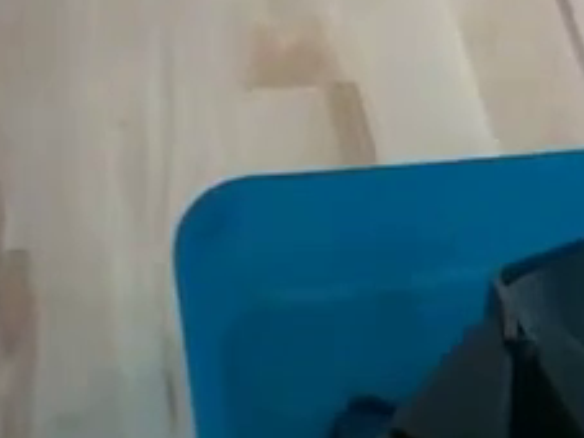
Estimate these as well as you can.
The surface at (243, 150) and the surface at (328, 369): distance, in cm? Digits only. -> 7.7
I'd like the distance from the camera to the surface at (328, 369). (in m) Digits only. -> 0.252
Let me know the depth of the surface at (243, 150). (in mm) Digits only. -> 281
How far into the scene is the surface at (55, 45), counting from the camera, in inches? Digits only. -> 11.4
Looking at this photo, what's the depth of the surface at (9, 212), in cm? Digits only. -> 26.4
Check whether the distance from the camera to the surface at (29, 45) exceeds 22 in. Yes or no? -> no
